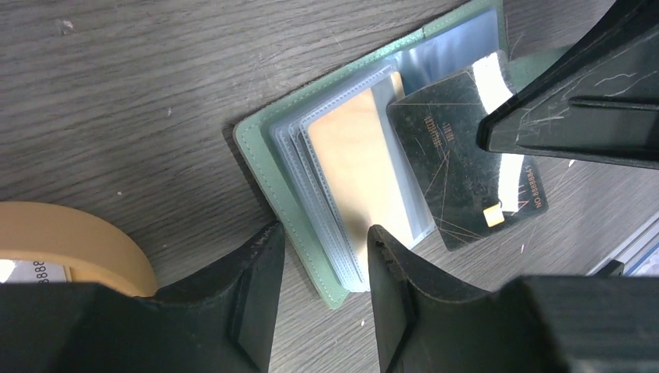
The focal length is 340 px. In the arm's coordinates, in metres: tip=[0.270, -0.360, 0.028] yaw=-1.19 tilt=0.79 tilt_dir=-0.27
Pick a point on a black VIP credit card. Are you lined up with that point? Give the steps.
Black VIP credit card: at (481, 186)
Going straight down, the gripper lands at: (323, 228)
Gap right in the picture ≈ 0.070 m
Gap up in the picture ≈ 0.016 m
Picture right, in the arm's axes = (cos(yaw), sin(yaw)) = (cos(-1.19), sin(-1.19)) = (0.372, -0.928)
Picture up, in the arm's axes = (-sin(yaw), cos(yaw)) = (0.928, 0.372)
Move = gap right × picture right + gap up × picture up = 0.070 × (0.372, -0.928) + 0.016 × (0.928, 0.372) = (0.041, -0.059) m
Goal = tip + move = (0.270, -0.360) + (0.041, -0.059) = (0.311, -0.419) m
Length of the move = √(0.041² + (-0.059)²) = 0.072 m
Lined up (within 0.02 m)? 0.072 ≥ 0.02, so no
